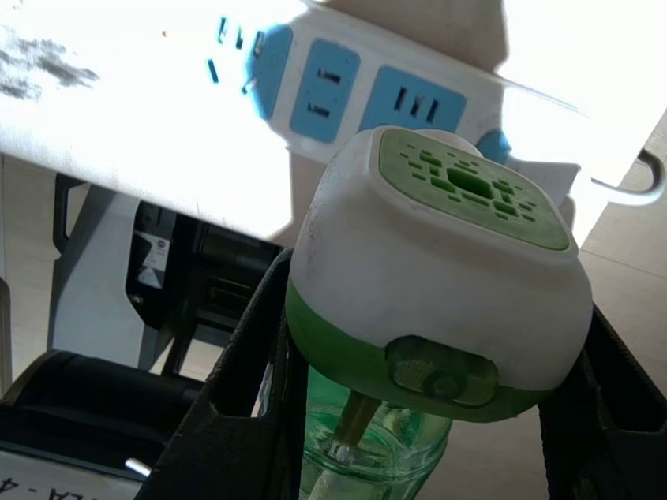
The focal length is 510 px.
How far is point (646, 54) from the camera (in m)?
0.202
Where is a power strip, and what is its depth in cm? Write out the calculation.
Location: (331, 77)
Endpoints: (204, 38), (566, 179)
Span in pixels = √((566 − 204)² + (179 − 38)²) = 388 px
True span ≈ 16.5 cm
Depth = focal length × true span ÷ span in pixels = 510 × 16.5 ÷ 388 = 21.7 cm
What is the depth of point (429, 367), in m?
0.085
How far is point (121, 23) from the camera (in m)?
0.208
